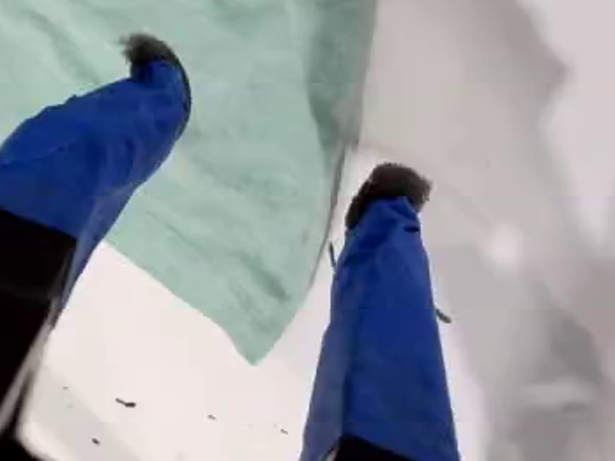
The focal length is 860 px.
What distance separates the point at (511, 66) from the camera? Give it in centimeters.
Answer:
24 centimeters
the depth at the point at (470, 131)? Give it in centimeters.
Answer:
25 centimeters
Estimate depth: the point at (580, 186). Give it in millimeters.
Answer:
241 millimeters
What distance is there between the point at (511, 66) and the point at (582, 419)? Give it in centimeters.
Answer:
11 centimeters
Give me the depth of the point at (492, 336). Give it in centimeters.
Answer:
27 centimeters
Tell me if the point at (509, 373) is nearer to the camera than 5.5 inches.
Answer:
no
